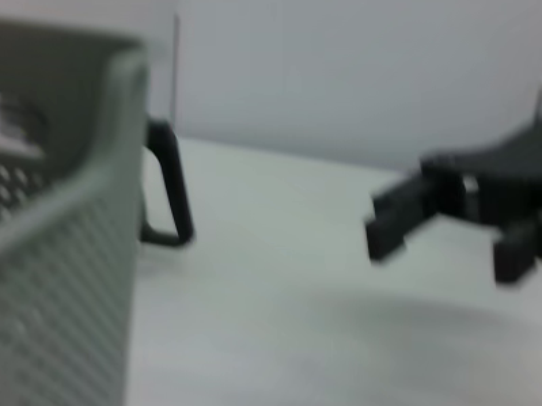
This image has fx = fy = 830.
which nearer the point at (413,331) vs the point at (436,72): point at (413,331)
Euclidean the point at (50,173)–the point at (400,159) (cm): 57
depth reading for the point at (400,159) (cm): 91
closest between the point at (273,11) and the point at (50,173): point at (50,173)
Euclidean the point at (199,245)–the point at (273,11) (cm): 35
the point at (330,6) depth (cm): 88
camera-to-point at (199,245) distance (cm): 64
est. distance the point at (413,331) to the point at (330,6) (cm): 45
